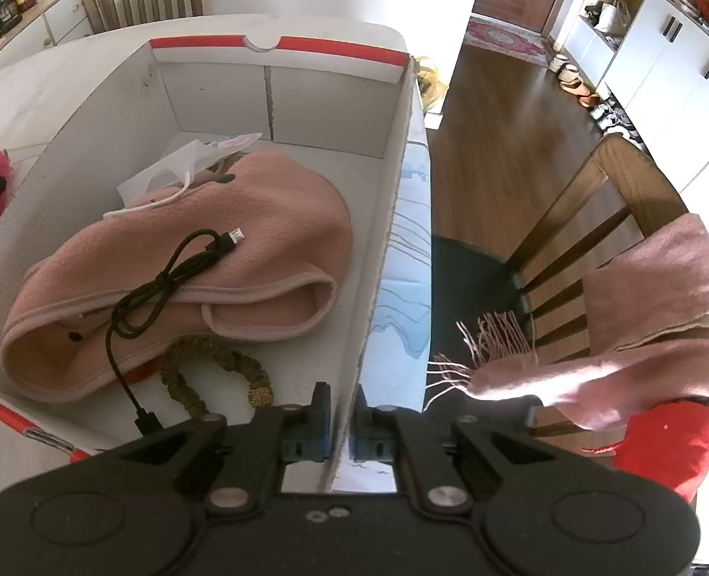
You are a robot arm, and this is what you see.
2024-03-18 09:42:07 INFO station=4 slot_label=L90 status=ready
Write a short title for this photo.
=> Gripper Above a Tabletop of Soft Goods
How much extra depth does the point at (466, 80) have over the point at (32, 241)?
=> That's about 1.50 meters.
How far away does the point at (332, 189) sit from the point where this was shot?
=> Approximately 0.24 meters.
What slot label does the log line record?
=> L90
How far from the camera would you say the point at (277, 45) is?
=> Depth: 0.21 meters.
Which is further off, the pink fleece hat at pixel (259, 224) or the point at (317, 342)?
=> The point at (317, 342) is more distant.
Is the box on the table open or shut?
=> Open
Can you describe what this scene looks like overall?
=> A robot gripper is held over a table in a home, with a white and red container holding a pink fleece item, a black cord and a brown hair tie. Beside the table is a dark wooden chair with a pink fringed scarf and something red hanging on it. Shoes and white cabinets line the wooden floor in the background.
